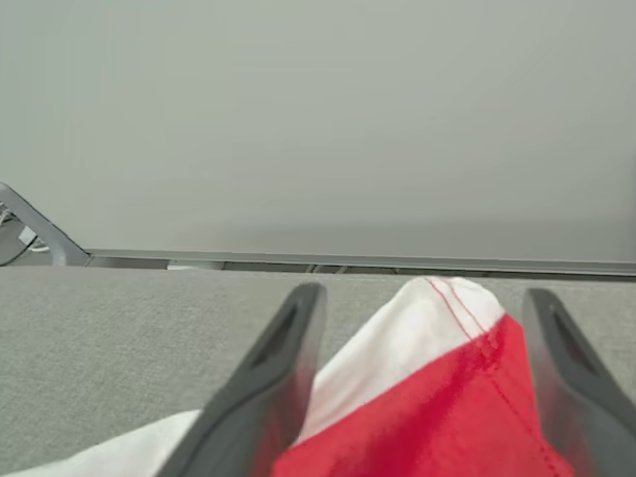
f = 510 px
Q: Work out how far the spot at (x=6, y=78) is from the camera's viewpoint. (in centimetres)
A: Roughly 64.7 cm.
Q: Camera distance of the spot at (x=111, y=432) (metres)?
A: About 0.225 m.
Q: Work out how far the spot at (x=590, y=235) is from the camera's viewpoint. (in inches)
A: Approximately 16.6 in.
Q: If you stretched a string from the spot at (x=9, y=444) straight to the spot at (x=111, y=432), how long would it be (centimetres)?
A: Somewhere around 5.6 cm.
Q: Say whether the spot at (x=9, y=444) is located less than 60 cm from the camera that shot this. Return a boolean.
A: true
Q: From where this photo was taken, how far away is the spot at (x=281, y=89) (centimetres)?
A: Around 46.9 cm.
